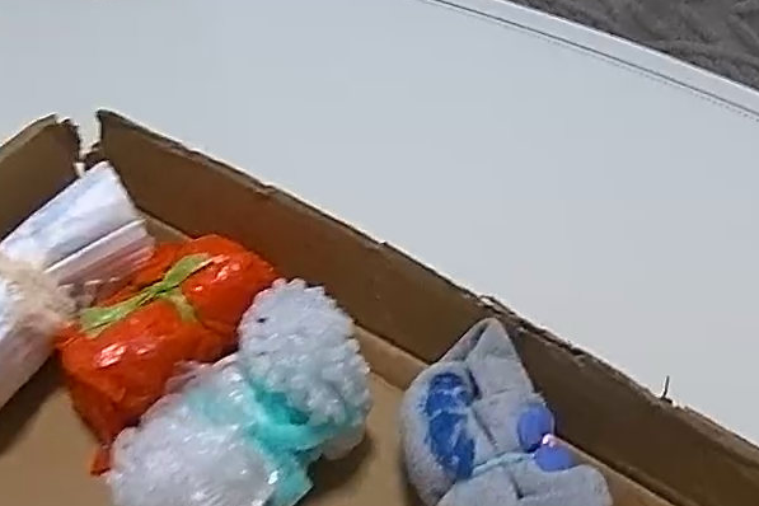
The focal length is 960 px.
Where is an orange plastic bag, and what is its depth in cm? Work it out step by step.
Location: (173, 314)
Endpoints: (75, 406), (246, 248)
Size in pixels = sqrt((246 - 75)^2 + (406 - 248)^2) = 233 px
True size: about 6.7 cm
Distance = focal length * true size / size in pixels = 960 * 6.7 / 233 = 27.6 cm
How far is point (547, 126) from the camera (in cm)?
34.9
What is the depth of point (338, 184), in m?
0.34
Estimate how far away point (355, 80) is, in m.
0.38
